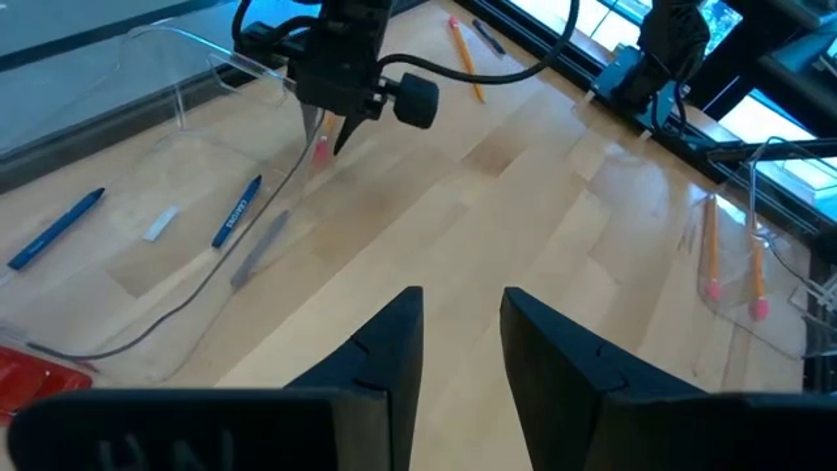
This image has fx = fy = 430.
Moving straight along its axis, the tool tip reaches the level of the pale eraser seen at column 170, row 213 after 10 inches.
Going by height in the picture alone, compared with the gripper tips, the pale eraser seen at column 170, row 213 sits higher.
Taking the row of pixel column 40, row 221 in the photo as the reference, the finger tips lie below it.
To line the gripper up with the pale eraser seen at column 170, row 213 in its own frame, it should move 9 inches to the left and 2 inches down.
